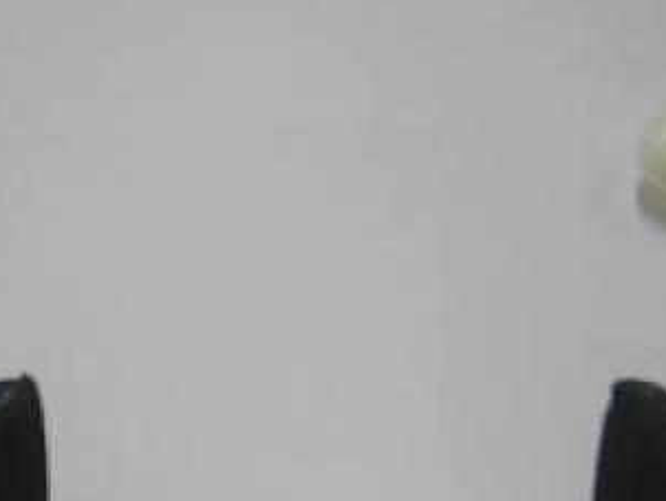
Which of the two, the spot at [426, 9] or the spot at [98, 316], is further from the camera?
The spot at [426, 9]
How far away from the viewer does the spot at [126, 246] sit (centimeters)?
39.6 cm
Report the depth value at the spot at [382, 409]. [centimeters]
35.3 cm
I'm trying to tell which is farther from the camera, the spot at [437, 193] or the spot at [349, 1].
The spot at [349, 1]
